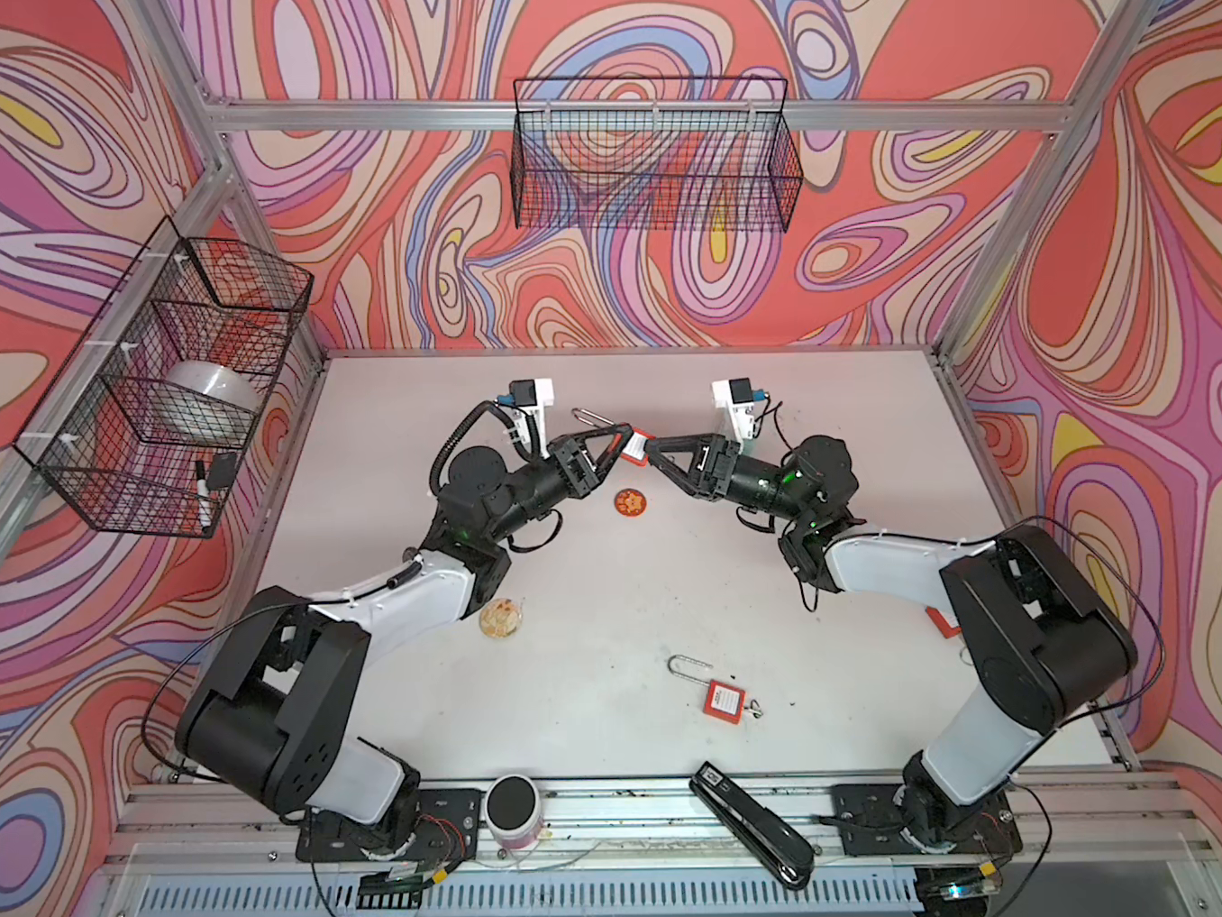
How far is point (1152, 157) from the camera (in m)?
0.813
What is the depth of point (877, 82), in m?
0.927
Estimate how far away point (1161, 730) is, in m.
0.800
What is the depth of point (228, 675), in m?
0.454
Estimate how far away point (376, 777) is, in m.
0.611
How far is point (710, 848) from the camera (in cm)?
73.5
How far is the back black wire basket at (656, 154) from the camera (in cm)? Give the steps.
True size ≈ 23.7 cm
Endpoints: (656, 77), (656, 230)
Size in pixels = 230 - 77 = 153 px
Focal length ≈ 660 px
Depth = focal length * true size / size in pixels = 660 * 23.7 / 153 = 102.2 cm
